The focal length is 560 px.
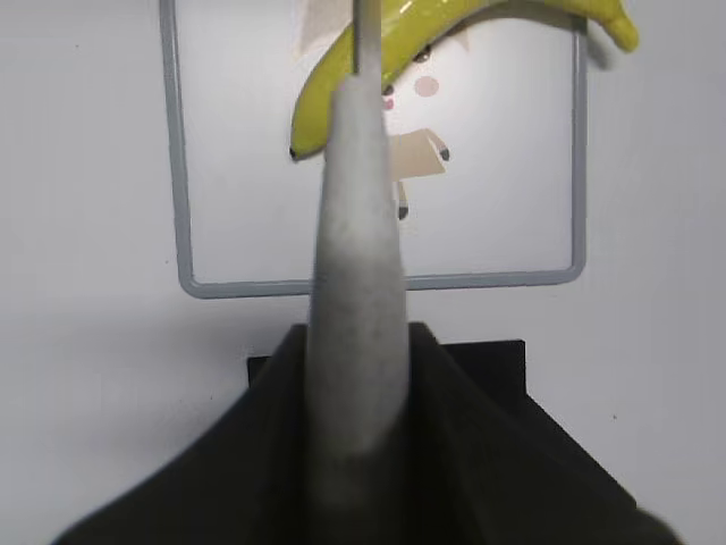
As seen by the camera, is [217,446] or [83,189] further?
[83,189]

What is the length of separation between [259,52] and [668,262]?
25.4 cm

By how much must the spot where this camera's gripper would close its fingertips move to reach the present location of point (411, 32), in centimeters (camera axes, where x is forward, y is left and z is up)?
(13.3, -2.2, 12.5)

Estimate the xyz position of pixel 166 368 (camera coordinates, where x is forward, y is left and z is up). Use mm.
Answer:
(307, 109, -64)

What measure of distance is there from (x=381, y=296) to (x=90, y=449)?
279 mm

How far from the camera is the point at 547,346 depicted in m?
0.32

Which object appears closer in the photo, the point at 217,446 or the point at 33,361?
the point at 217,446

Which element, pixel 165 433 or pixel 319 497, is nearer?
pixel 319 497

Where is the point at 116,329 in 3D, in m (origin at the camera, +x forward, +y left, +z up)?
(0.302, 0.134, -0.042)

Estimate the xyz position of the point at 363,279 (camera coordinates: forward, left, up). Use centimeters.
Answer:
(9.8, 0.0, -0.5)

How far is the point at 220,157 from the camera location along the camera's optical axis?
291mm

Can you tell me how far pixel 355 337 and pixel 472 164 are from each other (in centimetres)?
22.2

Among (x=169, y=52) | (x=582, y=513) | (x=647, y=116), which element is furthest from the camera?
(x=647, y=116)

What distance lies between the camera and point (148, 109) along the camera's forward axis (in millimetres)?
289

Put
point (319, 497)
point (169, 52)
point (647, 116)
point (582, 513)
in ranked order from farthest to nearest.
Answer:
point (647, 116), point (169, 52), point (319, 497), point (582, 513)

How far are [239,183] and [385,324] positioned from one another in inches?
8.38

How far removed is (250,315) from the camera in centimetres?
30.7

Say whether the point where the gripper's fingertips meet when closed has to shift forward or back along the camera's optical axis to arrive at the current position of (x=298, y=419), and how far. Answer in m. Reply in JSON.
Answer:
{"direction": "back", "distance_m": 0.031}

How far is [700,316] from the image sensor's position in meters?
0.33

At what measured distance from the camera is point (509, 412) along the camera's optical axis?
0.29 metres

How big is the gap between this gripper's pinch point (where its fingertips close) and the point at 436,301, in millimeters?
197

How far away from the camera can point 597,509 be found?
6.0 cm

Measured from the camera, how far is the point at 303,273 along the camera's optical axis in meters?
0.30

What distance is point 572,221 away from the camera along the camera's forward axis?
30.8cm

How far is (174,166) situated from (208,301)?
0.243 feet

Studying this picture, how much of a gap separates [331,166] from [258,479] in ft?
0.20

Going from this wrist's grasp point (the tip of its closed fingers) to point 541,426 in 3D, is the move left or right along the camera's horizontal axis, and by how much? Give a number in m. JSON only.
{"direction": "right", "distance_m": 0.087}
